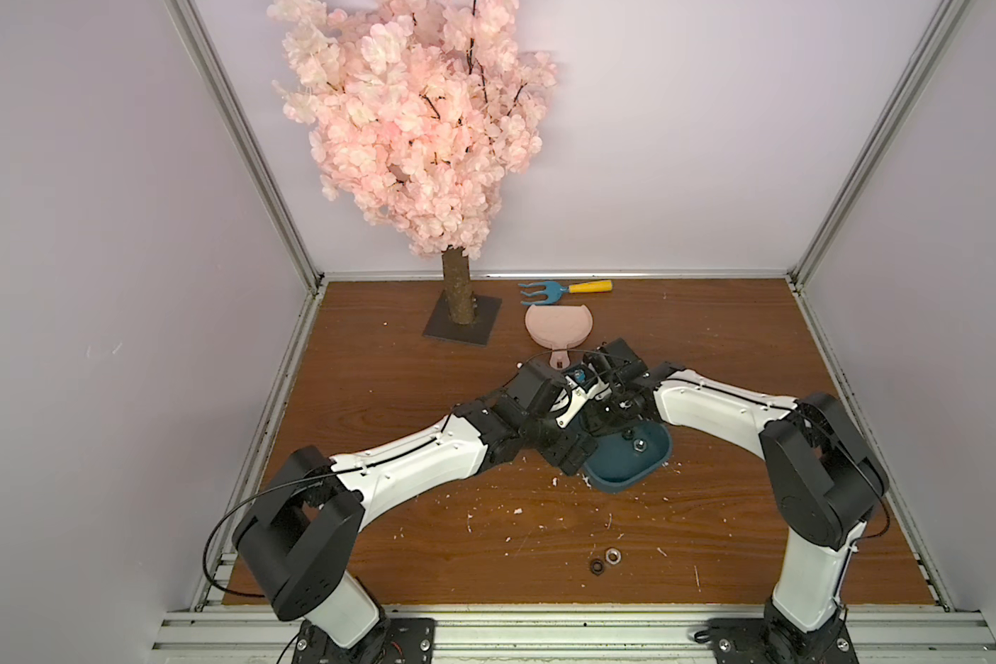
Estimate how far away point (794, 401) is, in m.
0.54
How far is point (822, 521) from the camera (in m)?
0.48
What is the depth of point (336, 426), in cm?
99.3
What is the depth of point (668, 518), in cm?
87.2
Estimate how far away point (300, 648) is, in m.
0.75
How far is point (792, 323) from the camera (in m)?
1.16
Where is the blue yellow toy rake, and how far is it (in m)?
(549, 293), 1.193 m
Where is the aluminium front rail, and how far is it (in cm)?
(478, 645), 76.7 cm
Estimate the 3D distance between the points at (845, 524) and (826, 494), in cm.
3.1
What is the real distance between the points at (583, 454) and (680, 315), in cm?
52.0
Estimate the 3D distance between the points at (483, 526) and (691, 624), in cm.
35.3
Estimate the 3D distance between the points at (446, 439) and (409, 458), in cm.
5.7
